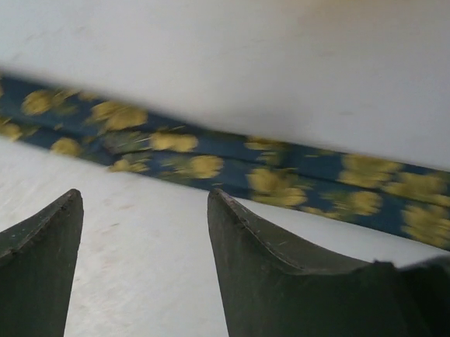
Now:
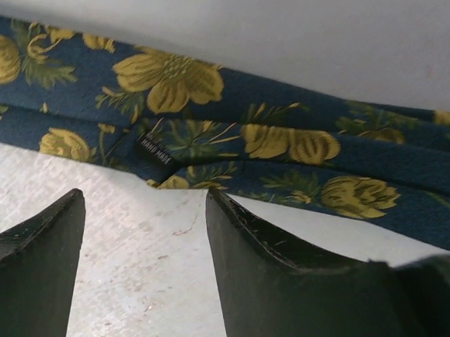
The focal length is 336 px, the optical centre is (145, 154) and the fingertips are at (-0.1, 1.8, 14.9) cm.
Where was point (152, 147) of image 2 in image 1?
[108, 146]
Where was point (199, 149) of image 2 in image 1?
[129, 145]
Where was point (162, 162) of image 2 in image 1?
[111, 154]
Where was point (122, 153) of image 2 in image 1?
[94, 150]
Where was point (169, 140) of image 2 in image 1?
[116, 141]
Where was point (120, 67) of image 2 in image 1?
[96, 107]
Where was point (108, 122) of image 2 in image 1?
[88, 134]
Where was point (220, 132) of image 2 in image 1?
[141, 136]
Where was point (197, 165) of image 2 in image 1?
[129, 154]
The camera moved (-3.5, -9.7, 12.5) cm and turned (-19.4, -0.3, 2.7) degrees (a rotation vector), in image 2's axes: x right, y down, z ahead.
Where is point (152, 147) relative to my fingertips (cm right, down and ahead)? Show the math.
Match in image 1: (108, 146)
Lens distortion: small
With the camera's turn undone = (108, 146) rotated by (19.4, 0.3, -2.7) degrees = (104, 29)
Shift in y = 29 − 147 = -118 px
Pixels from centre = 29 − 154 = -125 px
Depth = (focal length × move down − pixels from centre × move ahead) / shift = (336 × (-9.7) − (-125) × 12.5) / (-118) = (-3259.2 − (-1562.5)) / (-118) = -1696.7 / (-118) = 14.4 cm
Right of the camera = (x − centre x) × depth / focal length = (152 − 145) × 14.4 / 336 = 0.3 cm
Down from the camera = (y − centre y) × depth / focal length = (147 − 154) × 14.4 / 336 = -0.3 cm
From the fingertips = (right, down, depth) − fingertips = (0.3, -0.3, 14.4) − (-0.1, 1.8, 14.9) = (0.4, -2.1, -0.5) cm
If I closed now, would that point be between the fingertips? maybe
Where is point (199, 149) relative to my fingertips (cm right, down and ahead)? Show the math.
Match in image 1: (129, 145)
Lens distortion: small
With the camera's turn undone = (129, 145) rotated by (19.4, 0.3, -2.7) degrees = (126, 26)
Shift in y = 26 − 149 = -123 px
Pixels from centre = 26 − 154 = -128 px
Depth = (focal length × move down − pixels from centre × move ahead) / shift = (336 × (-9.7) − (-128) × 12.5) / (-123) = (-3259.2 − (-1600)) / (-123) = -1659.2 / (-123) = 13.5 cm
Right of the camera = (x − centre x) × depth / focal length = (199 − 145) × 13.5 / 336 = 2.2 cm
Down from the camera = (y − centre y) × depth / focal length = (149 − 154) × 13.5 / 336 = -0.2 cm
From the fingertips = (right, down, depth) − fingertips = (2.2, -0.2, 13.5) − (-0.1, 1.8, 14.9) = (2.3, -2.0, -1.4) cm
If I closed now, would that point be between the fingertips? no
